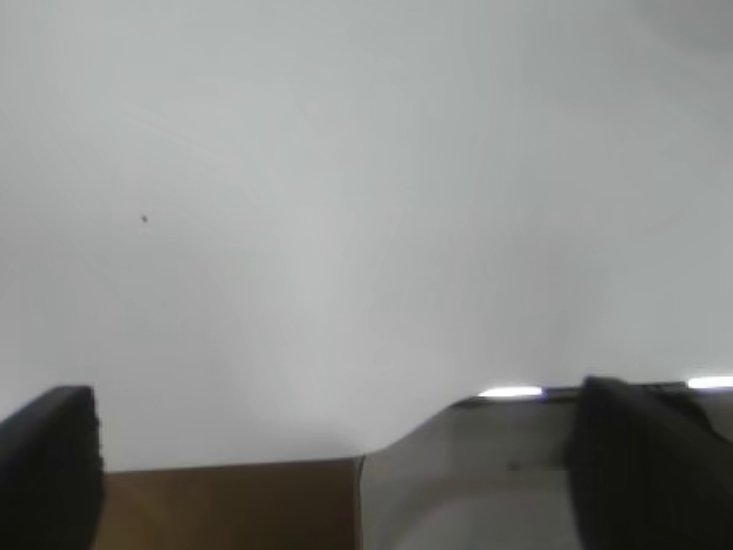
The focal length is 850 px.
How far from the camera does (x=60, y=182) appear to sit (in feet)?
1.022

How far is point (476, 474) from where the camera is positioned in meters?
0.345

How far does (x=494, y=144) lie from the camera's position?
1.066 feet

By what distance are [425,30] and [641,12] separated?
0.083 meters

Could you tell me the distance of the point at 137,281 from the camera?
0.319 metres

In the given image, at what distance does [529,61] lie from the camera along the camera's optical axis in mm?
322

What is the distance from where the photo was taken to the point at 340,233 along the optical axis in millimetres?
323

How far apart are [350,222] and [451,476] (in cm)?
11.1

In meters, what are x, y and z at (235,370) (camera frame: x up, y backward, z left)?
(-0.037, -0.328, 0.051)

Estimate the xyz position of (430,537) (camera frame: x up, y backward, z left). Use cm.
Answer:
(-10.6, -35.0, -2.6)

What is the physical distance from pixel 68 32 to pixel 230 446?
16.6 centimetres

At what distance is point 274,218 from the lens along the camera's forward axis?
320 millimetres

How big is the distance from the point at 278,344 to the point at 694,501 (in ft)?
0.812

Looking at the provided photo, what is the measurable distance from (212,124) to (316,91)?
1.59 inches

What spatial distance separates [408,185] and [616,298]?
0.094 m

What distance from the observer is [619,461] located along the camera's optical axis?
0.353 ft

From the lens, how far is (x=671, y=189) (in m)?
0.335

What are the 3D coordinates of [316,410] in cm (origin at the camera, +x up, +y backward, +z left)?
(-5.3, -33.5, 2.0)
